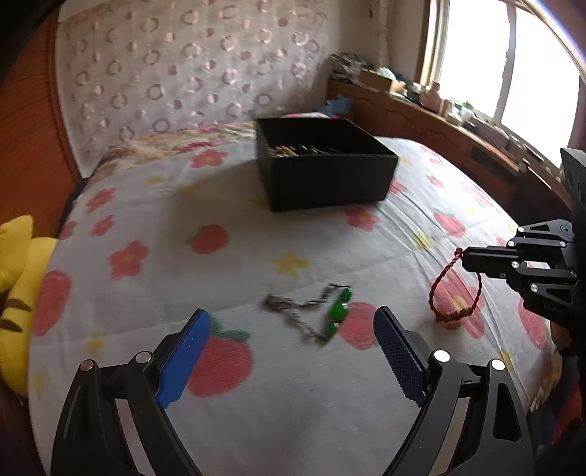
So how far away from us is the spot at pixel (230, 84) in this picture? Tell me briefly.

It's roughly 1.485 m from the lens.

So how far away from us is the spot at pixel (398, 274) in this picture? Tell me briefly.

It's roughly 0.168 m from the lens.

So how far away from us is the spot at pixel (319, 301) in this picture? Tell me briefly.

It's roughly 0.149 m from the lens.

